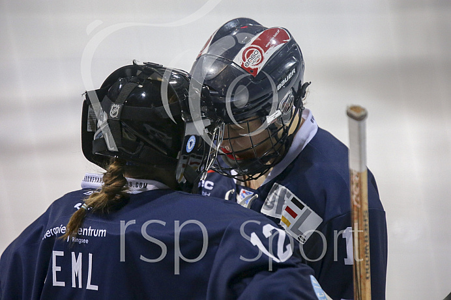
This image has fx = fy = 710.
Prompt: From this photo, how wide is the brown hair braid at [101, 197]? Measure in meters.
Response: 0.044

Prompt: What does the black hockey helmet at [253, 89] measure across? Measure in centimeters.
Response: 21.5

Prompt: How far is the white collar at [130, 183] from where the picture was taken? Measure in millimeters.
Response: 1272

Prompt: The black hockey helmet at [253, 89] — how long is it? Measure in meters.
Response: 0.343

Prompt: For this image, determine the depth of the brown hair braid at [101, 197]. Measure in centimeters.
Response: 124.2

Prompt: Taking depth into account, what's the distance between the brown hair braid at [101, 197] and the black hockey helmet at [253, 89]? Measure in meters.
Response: 0.450

